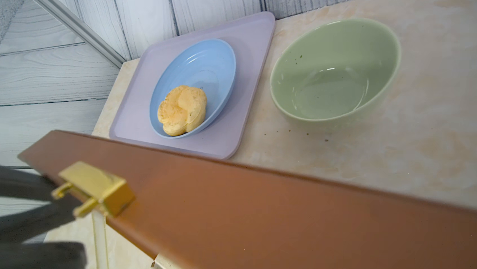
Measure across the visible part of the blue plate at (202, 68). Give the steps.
Real size ≈ 19.6 cm
Edge pixels: (161, 136), (226, 42)
Size in the image = √((226 − 161)² + (136 − 42)²) = 114 px
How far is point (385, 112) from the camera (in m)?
0.204
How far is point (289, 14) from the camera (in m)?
0.327
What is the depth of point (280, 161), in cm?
24.3
